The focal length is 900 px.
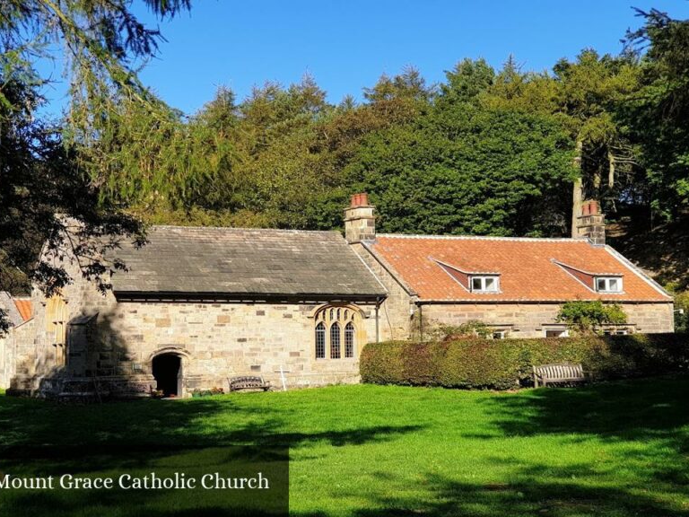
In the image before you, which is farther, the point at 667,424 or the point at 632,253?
the point at 632,253

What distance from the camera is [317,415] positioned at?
22755 mm

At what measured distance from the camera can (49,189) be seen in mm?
13282

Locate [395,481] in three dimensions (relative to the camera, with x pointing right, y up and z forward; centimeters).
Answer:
(68, -301, 1222)

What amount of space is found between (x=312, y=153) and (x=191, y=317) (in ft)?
112

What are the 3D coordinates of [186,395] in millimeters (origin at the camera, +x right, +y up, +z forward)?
(-5275, -4558, 29965)

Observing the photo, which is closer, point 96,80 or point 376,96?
point 96,80

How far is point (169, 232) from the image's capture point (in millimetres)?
33228

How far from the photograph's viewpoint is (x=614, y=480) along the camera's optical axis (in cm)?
1188

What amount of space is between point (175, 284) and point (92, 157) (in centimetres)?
1969

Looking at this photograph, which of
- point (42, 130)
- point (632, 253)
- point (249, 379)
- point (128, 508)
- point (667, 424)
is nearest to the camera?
point (128, 508)

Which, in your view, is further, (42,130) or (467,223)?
(467,223)

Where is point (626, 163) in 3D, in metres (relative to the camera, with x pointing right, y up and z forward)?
(17.26, 5.79, 55.85)

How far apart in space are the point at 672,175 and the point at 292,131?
97.5 feet

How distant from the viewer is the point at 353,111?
2423 inches

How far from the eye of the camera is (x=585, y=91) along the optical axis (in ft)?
176

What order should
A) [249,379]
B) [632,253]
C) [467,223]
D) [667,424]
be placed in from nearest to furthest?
[667,424]
[249,379]
[467,223]
[632,253]

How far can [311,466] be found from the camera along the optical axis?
13897 mm

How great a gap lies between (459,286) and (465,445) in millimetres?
18442

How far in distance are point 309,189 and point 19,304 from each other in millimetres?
22172

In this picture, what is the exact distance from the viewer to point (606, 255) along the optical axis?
40932mm

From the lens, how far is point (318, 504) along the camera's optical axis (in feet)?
34.3

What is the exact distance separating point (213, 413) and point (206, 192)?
13.7 m
